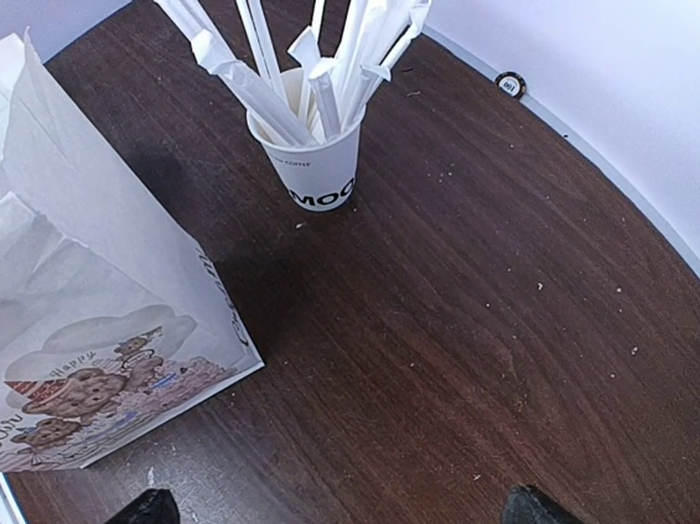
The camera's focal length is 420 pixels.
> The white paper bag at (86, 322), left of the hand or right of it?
left
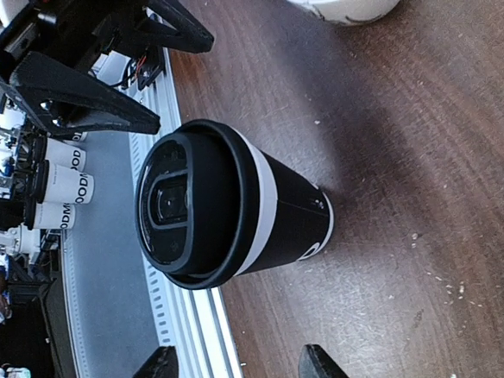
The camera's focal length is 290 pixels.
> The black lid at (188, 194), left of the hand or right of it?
left
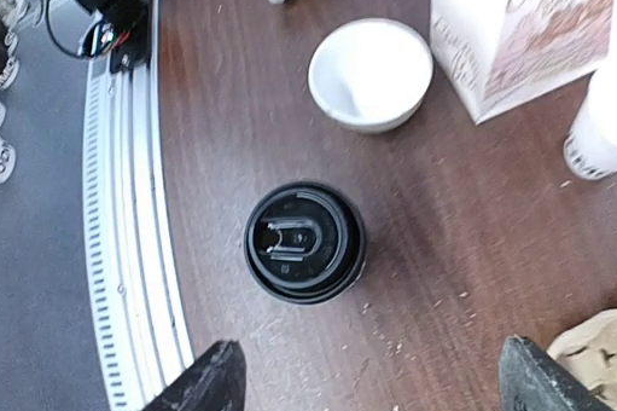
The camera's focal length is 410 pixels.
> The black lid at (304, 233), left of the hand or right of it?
left
